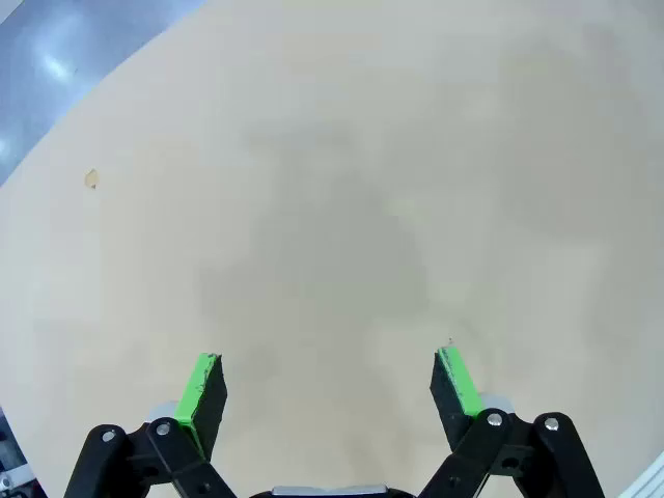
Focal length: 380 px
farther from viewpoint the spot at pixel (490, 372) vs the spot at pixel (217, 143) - the spot at pixel (217, 143)
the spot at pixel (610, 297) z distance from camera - 0.23 meters
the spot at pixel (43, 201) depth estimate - 0.29 meters
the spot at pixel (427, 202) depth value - 0.26 meters
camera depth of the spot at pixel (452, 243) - 0.25 meters
